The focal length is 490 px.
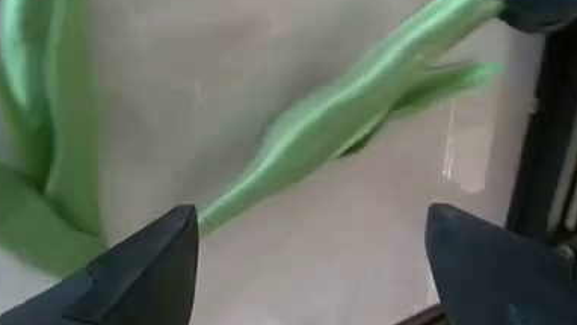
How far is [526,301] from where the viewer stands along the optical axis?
7.3 centimetres

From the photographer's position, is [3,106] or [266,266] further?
[266,266]

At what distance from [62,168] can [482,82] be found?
0.419ft

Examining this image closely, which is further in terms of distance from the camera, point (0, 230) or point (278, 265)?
point (278, 265)

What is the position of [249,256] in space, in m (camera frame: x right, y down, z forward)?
(-0.012, 0.030, 0.158)

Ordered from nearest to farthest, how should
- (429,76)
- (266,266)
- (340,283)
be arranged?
(429,76) < (266,266) < (340,283)

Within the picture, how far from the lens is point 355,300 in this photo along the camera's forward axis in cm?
19.6

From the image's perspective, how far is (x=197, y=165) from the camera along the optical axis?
0.131m

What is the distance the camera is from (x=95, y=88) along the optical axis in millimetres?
107

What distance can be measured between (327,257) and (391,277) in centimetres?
3.9

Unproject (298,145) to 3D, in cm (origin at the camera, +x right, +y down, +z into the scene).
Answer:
(0.2, -0.4, 12.0)

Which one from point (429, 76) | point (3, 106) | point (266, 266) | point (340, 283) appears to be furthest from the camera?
point (340, 283)

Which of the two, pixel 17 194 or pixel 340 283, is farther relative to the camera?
pixel 340 283

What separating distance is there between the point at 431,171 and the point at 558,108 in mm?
53

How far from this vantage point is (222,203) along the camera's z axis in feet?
0.416

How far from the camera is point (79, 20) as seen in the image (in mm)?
96

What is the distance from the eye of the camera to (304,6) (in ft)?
0.396

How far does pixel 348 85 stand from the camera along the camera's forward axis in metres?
0.118

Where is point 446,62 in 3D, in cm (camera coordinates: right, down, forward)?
(4.9, -3.1, 15.1)

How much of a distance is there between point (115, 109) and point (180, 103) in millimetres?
15

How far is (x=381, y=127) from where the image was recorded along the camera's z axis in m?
0.151

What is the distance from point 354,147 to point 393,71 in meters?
0.036
